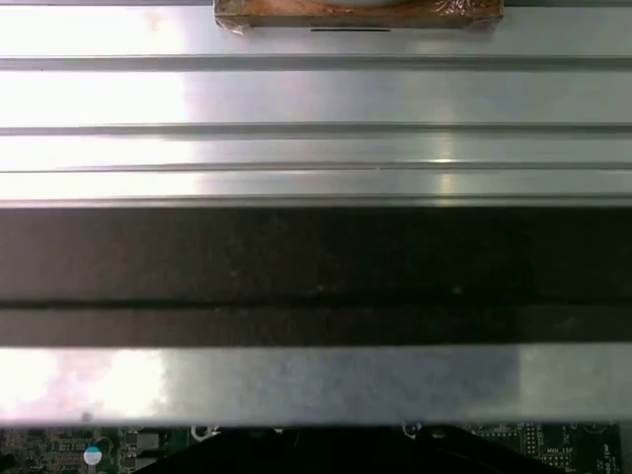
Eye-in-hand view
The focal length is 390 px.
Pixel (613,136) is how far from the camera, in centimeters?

21.7 cm.

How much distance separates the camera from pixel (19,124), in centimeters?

21.3 cm.

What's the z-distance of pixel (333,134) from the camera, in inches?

8.5 in.

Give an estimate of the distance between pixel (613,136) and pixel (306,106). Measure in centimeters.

17.3 cm.

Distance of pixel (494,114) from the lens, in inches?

8.5 in.

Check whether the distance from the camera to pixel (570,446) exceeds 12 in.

No.

